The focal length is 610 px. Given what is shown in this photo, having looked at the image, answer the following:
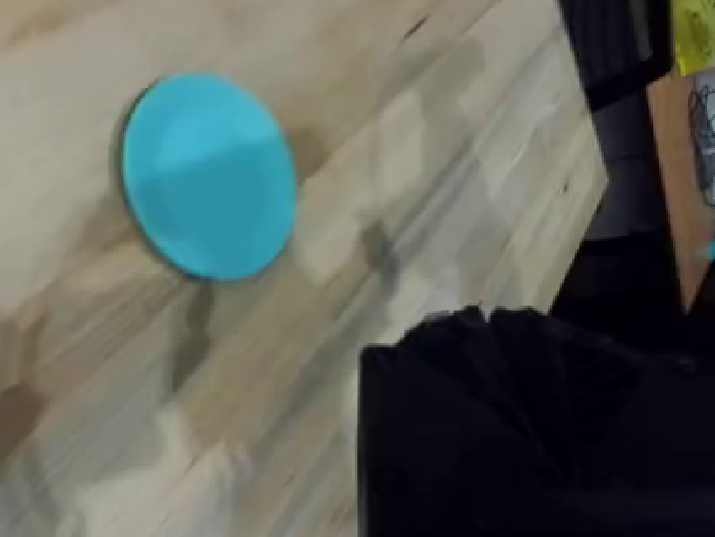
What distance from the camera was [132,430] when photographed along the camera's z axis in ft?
0.961

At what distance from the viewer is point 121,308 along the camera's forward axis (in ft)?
0.961

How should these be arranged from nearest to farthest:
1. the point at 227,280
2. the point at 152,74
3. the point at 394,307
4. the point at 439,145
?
the point at 152,74, the point at 227,280, the point at 394,307, the point at 439,145

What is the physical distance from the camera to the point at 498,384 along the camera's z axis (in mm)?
157

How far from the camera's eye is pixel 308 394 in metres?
0.388

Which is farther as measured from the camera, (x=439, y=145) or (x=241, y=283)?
(x=439, y=145)

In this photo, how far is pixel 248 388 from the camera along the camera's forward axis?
35.0 centimetres

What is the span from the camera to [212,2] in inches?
13.89

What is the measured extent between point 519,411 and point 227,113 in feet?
0.845

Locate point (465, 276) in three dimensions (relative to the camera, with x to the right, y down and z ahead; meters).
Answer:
(0.096, 0.008, 0.551)

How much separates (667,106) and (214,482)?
1.881 meters

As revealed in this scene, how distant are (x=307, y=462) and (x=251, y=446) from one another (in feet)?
0.160

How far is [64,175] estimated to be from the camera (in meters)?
0.278

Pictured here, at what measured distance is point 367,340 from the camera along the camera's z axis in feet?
1.434

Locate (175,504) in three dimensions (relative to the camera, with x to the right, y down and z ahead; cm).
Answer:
(-9.2, 12.0, 30.8)

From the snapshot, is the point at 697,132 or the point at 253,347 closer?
the point at 253,347

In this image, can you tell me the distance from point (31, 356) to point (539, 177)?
56.9 centimetres

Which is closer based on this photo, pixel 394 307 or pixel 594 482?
pixel 594 482

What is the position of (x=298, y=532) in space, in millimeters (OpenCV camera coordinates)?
(-36, 162, 374)

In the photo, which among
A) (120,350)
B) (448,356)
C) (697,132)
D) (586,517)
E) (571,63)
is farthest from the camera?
(697,132)

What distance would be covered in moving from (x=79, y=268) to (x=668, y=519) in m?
0.255

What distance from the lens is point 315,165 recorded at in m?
0.408

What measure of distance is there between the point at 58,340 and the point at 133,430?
0.058 meters
